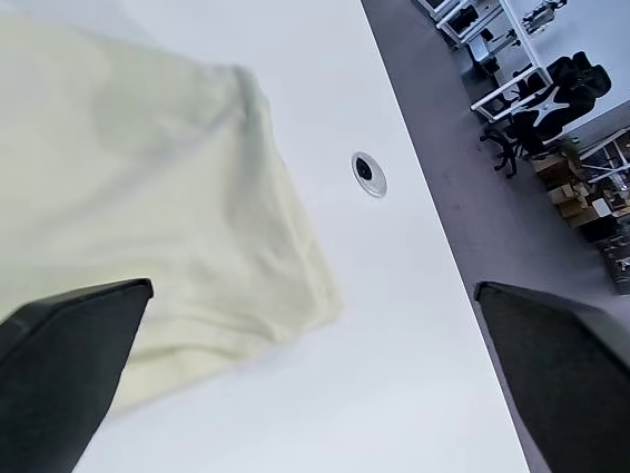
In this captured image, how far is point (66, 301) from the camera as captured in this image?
0.064 metres

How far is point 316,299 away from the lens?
0.883 ft

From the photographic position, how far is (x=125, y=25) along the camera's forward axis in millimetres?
260

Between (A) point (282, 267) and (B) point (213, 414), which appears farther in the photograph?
(A) point (282, 267)

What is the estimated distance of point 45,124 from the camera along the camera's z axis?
188 mm

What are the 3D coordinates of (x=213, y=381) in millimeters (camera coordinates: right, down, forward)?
(-59, 84, 189)

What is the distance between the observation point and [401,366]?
30.8 centimetres

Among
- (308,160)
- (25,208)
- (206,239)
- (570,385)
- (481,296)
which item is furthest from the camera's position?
(308,160)

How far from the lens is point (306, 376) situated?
0.234m

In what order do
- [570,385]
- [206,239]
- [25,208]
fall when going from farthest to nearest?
[206,239], [25,208], [570,385]

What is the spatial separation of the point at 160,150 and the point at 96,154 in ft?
0.129

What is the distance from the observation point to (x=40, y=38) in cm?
21.0

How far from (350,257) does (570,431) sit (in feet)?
0.868

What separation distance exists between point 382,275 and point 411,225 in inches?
4.50

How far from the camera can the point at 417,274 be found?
15.45 inches

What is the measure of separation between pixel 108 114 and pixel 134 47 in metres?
0.072

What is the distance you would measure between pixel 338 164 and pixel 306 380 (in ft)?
0.761

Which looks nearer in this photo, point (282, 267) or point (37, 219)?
point (37, 219)

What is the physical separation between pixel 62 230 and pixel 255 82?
0.227 m

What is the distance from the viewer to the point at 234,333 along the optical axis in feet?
0.687

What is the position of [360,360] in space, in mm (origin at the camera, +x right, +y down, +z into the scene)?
(38, 104, 276)

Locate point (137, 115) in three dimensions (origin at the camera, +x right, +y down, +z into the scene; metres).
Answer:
(-0.116, -0.079, 0.230)

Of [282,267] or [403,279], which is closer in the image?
[282,267]
